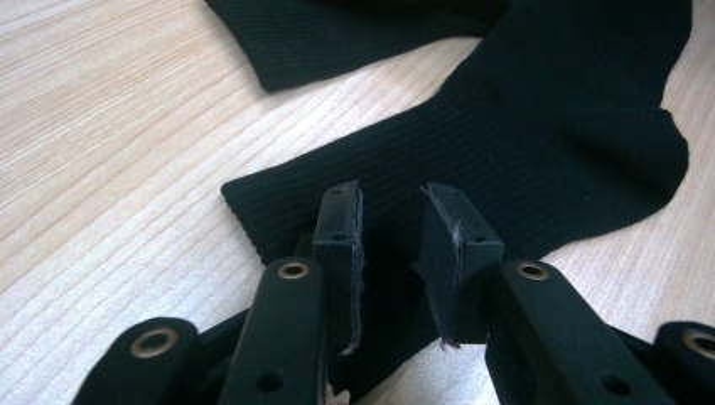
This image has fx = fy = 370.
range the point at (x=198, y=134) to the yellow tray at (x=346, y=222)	not in frame
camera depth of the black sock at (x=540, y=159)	5.5 in
